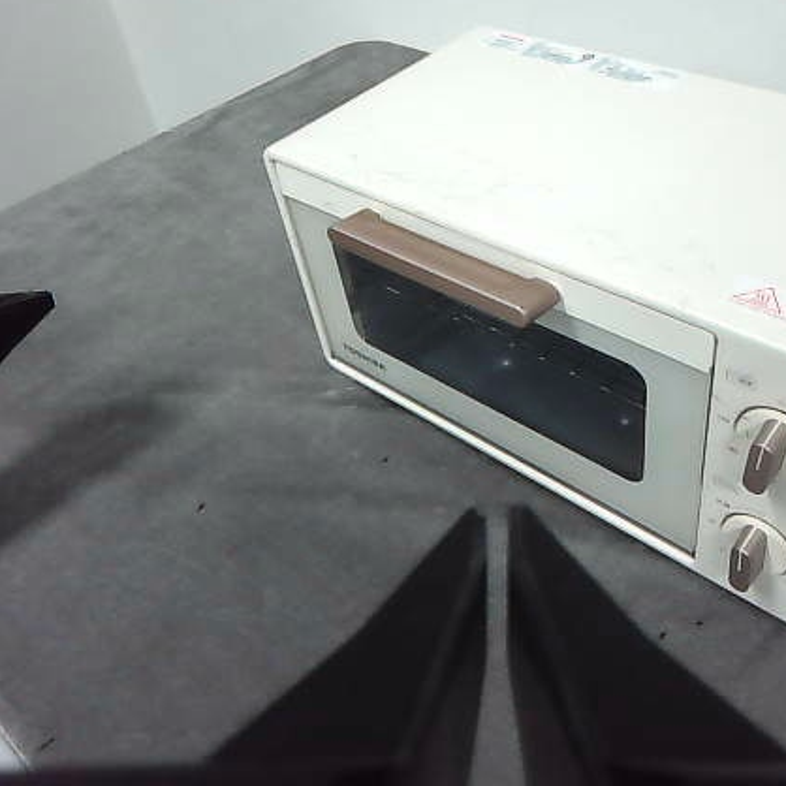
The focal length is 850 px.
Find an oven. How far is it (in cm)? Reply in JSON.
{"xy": [628, 260], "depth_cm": 39.0}
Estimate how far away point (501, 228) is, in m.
0.420
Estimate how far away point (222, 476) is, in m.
0.582
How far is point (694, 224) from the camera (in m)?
0.406
